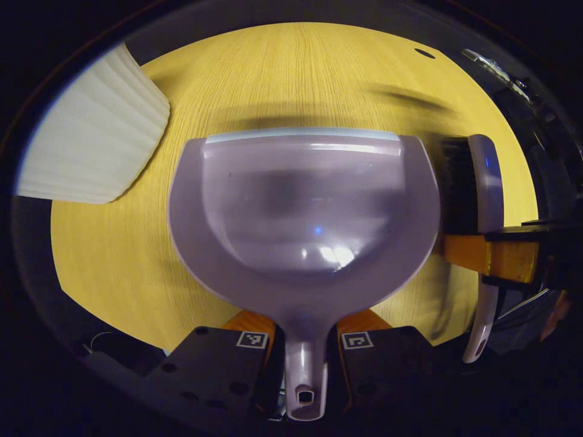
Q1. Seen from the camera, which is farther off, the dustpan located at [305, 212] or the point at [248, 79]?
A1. The point at [248, 79]

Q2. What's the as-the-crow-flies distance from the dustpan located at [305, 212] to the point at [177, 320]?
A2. 180 millimetres

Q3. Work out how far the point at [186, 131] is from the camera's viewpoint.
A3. 162 millimetres

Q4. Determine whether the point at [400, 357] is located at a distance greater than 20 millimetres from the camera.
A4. Yep

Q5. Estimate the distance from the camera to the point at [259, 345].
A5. 66 millimetres

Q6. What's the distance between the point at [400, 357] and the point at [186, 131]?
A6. 252 millimetres

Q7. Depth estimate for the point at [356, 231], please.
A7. 135 millimetres

